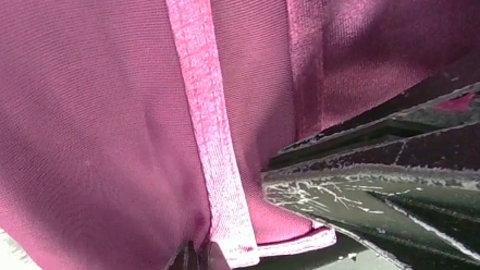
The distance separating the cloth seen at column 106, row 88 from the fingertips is 3in.
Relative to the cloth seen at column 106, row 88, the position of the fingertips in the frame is lower.
